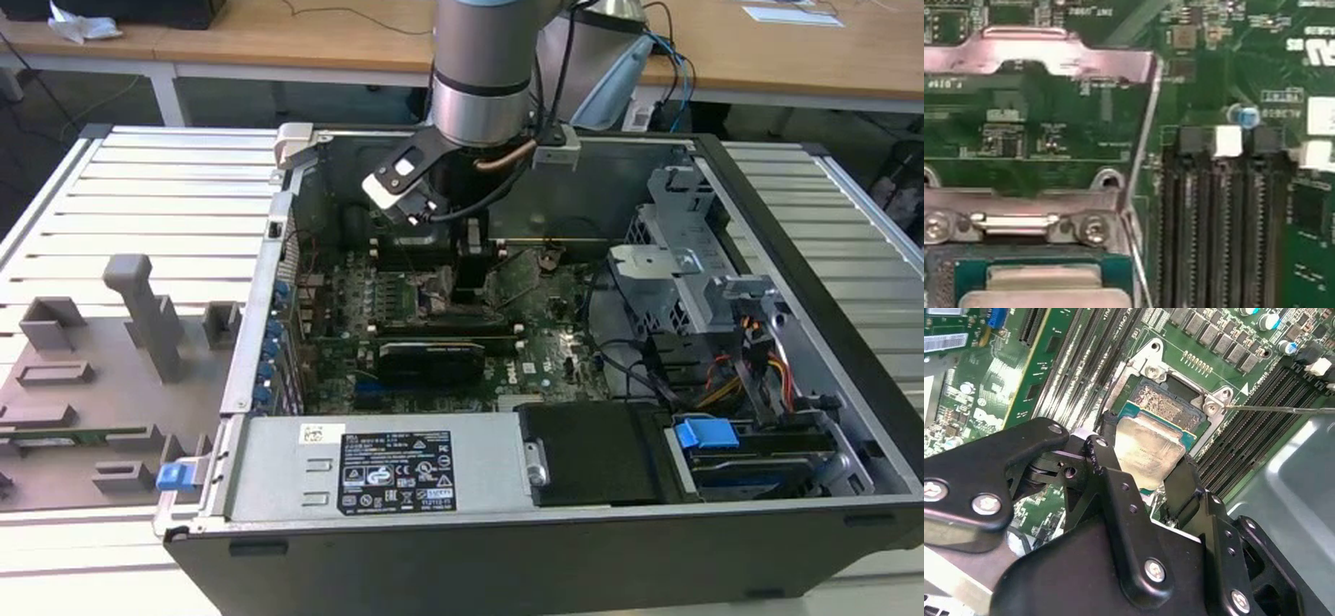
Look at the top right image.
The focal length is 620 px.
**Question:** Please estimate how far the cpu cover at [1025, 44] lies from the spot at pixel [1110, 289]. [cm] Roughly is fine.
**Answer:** 7 cm

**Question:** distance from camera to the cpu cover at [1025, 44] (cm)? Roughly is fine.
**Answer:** 18 cm

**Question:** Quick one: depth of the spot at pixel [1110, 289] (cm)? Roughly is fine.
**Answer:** 16 cm

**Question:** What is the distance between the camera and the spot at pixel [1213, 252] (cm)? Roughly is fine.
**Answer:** 19 cm

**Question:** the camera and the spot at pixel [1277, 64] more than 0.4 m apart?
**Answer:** No

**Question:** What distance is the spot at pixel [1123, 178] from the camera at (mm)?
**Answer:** 189 mm

